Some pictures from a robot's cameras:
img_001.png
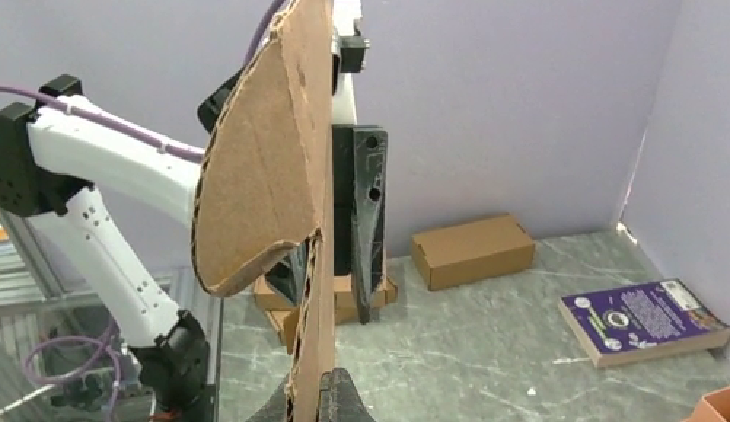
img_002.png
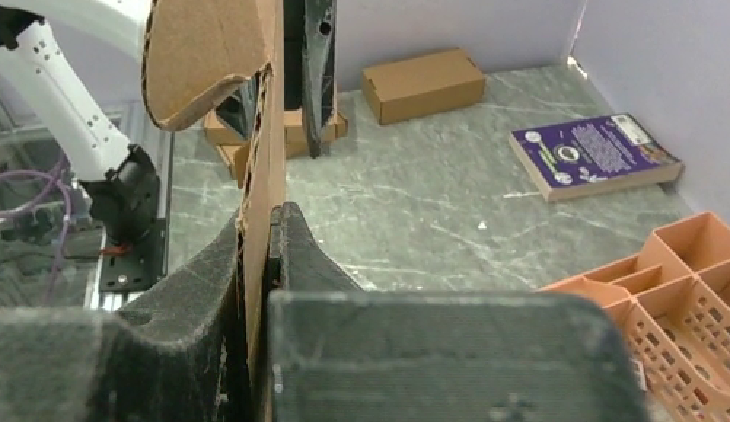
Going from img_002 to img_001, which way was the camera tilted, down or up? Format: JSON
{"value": "up"}
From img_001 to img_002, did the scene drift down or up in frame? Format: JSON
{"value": "up"}
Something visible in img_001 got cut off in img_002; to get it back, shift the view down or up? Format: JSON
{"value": "up"}
